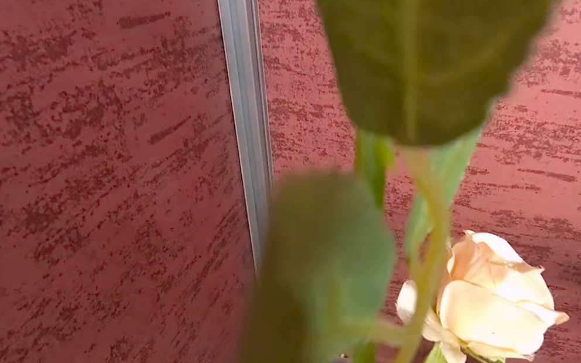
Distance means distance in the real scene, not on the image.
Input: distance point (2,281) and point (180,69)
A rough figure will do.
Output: 22 centimeters.
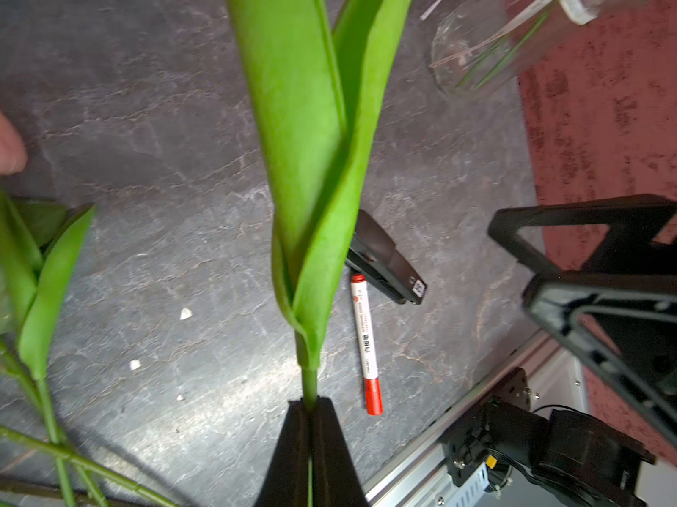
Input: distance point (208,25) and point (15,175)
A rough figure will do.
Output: 19 centimeters.
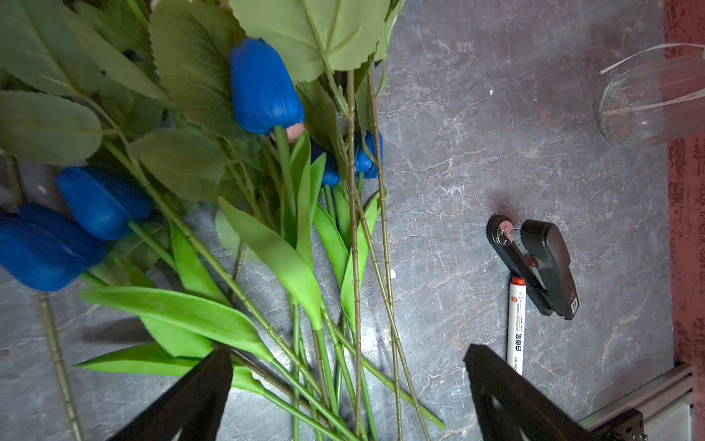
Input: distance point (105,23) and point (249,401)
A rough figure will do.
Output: 26 centimeters.
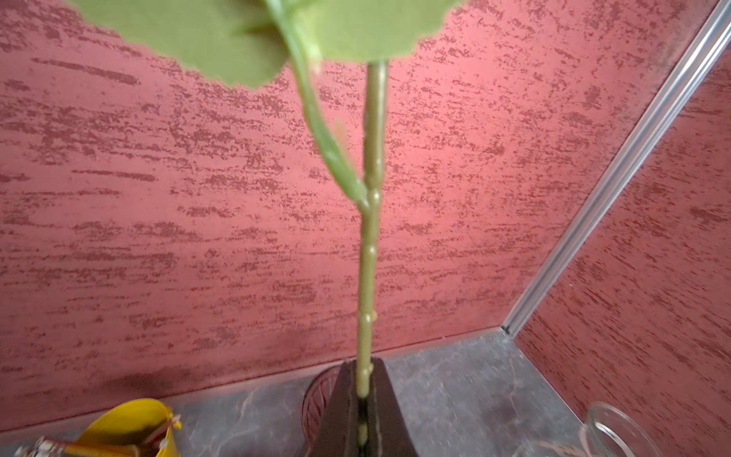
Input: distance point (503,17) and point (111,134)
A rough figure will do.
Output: 43 centimeters.
